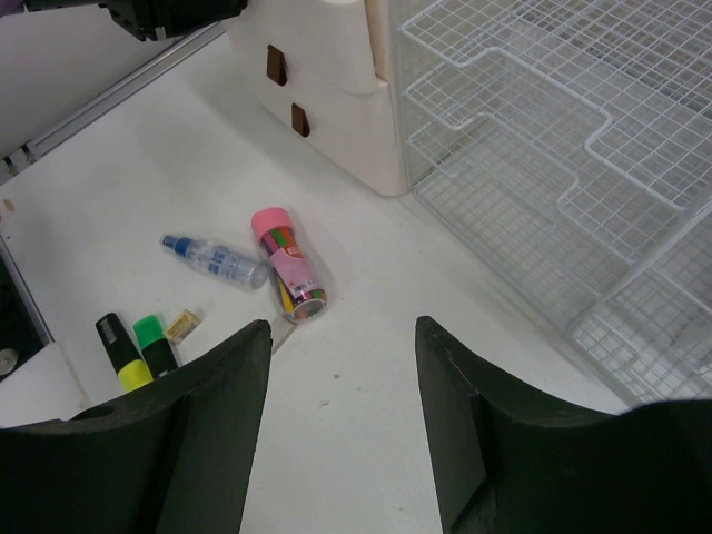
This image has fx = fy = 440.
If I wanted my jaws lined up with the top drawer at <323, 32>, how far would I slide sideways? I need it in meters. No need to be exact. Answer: Left 0.02 m
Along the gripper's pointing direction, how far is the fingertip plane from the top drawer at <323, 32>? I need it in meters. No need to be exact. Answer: Approximately 0.27 m
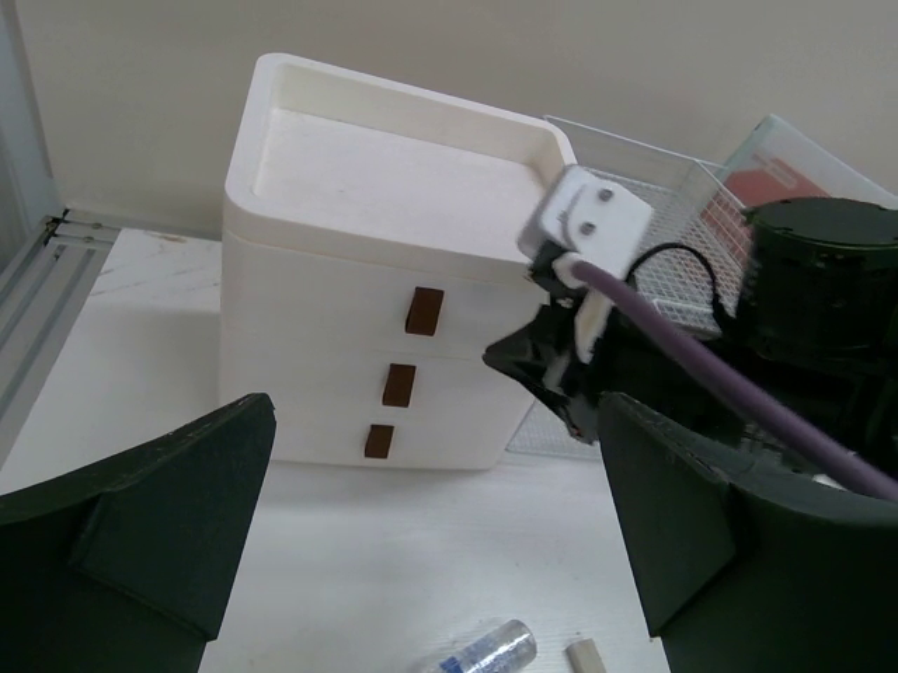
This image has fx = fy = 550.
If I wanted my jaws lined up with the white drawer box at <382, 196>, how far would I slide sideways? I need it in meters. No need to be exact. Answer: Left 0.04 m
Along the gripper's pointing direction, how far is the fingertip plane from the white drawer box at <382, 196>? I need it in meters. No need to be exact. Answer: Approximately 0.25 m
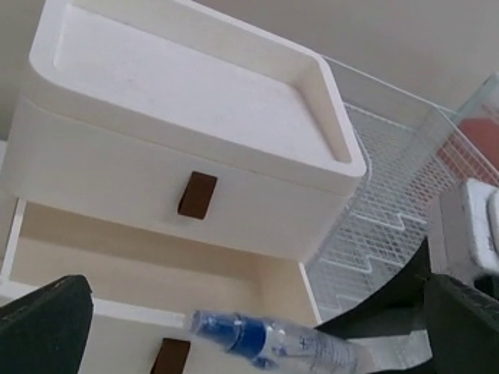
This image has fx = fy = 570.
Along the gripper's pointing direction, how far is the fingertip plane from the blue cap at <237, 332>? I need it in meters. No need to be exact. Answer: Approximately 0.06 m
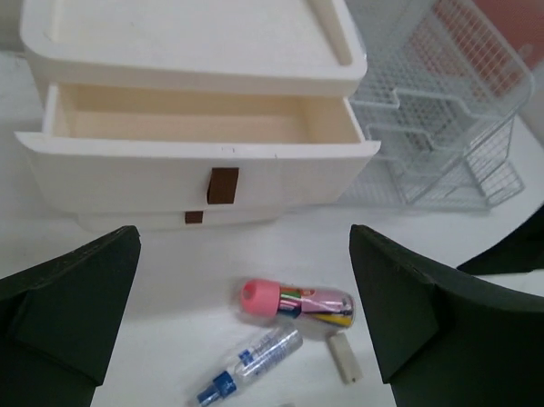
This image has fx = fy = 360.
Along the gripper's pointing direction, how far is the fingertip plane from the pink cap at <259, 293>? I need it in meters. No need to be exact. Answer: Approximately 0.08 m
